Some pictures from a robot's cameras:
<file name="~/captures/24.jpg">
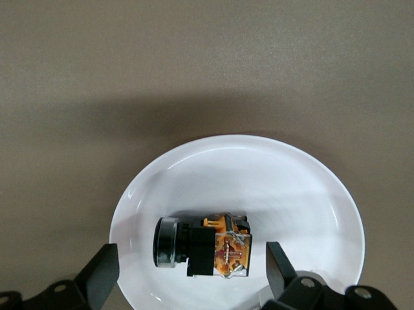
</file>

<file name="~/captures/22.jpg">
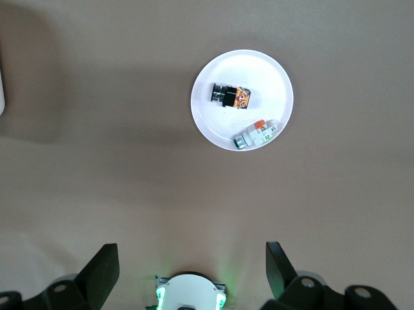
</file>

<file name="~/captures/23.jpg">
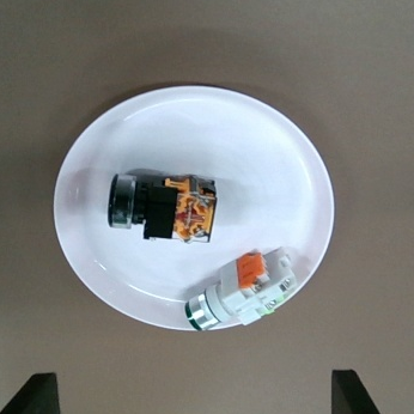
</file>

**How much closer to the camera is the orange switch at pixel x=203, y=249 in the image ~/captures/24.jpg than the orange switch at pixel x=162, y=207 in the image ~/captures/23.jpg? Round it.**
0.12m

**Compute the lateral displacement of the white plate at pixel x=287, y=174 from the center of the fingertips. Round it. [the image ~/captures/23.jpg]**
0.05m right

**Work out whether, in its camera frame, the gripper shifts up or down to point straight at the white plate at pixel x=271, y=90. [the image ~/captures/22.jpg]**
up

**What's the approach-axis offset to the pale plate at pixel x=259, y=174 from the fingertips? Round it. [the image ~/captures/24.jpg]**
0.02m

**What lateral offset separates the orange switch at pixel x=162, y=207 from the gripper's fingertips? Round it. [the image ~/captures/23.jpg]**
0.03m left

